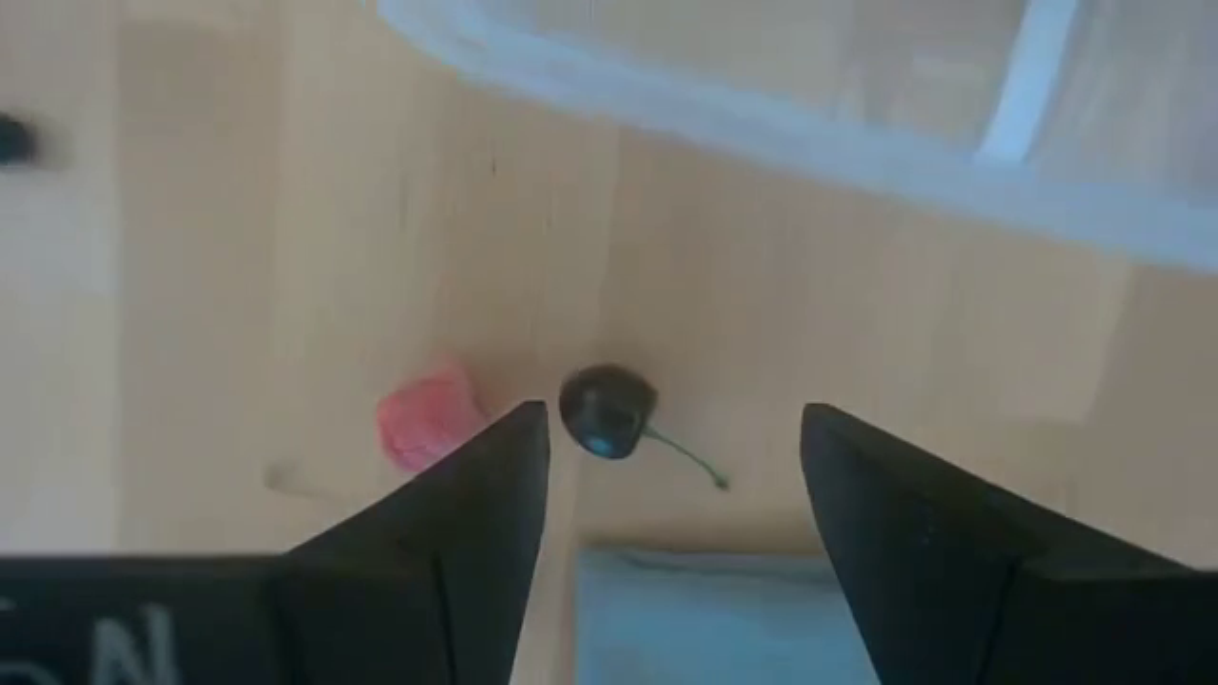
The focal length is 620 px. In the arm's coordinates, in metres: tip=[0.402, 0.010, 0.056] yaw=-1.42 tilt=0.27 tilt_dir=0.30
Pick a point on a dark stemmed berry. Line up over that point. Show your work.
Dark stemmed berry: pixel (609, 413)
Going straight down, the gripper lands at: (658, 394)
Gap right in the image ≈ -0.012 m
Gap up in the image ≈ -0.004 m
Image right, in the arm's axes = (cos(yaw), sin(yaw)) = (cos(-1.42), sin(-1.42)) = (0.150, -0.989)
Image up, in the arm's axes = (-sin(yaw), cos(yaw)) = (0.989, 0.150)
Move = gap right × image right + gap up × image up = -0.012 × (0.150, -0.989) + (-0.004) × (0.989, 0.150) = (-0.006, 0.011) m
New position = tip + move = (0.402, 0.010) + (-0.006, 0.011) = (0.396, 0.021) m
Distance to move = √((-0.006)² + 0.011²) = 0.013 m
Lined up already (within 0.02 m)? 0.013 < 0.02, so yes
